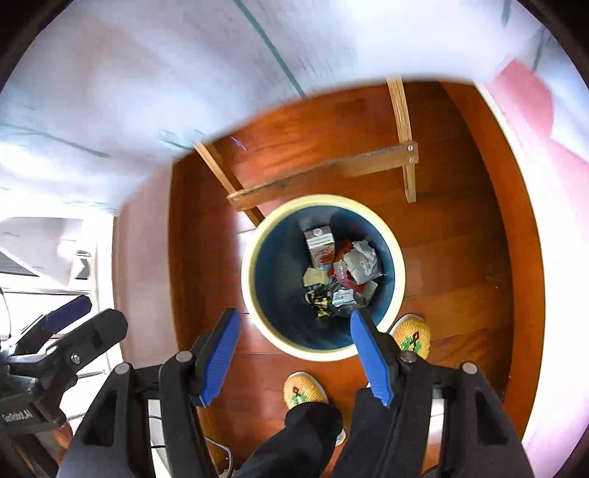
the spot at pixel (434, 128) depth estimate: 47 centimeters
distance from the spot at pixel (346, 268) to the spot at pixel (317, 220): 14 centimeters
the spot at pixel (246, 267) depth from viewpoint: 35 centimeters
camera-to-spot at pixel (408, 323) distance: 44 centimeters
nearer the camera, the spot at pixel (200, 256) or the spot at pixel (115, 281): The spot at pixel (115, 281)
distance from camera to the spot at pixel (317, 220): 39 centimeters
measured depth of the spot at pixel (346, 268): 46 centimeters
